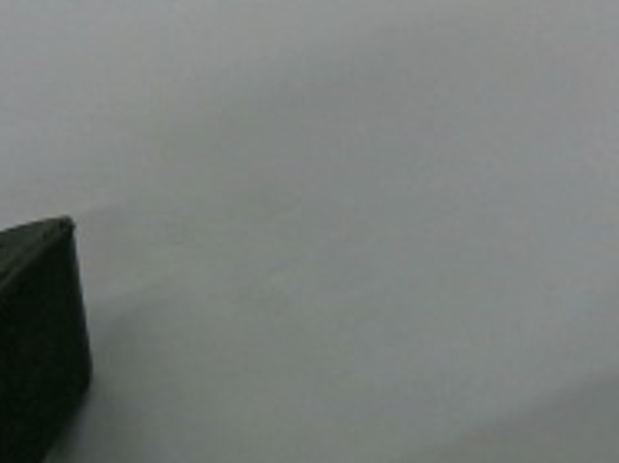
Query: What's the distance from my viewpoint to the surface at <316, 54>? Measure in inches.
Result: 5.0 inches
Query: From the camera's point of view, is the surface at <312, 140> or the surface at <11, 355> farther away?
Result: the surface at <312, 140>
Query: the depth at the surface at <263, 408>? Measure in inches.
Result: 4.1 inches
Query: What's the as-the-crow-flies distance from the surface at <263, 408> to the surface at <11, 355>? Measure in inches.
Result: 1.5 inches
Query: What's the camera's distance to the surface at <408, 219>? Measure in inches.
Result: 4.5 inches
Query: From where this photo was taken, how far away is the surface at <213, 256>? Measure in inches.
Result: 4.5 inches
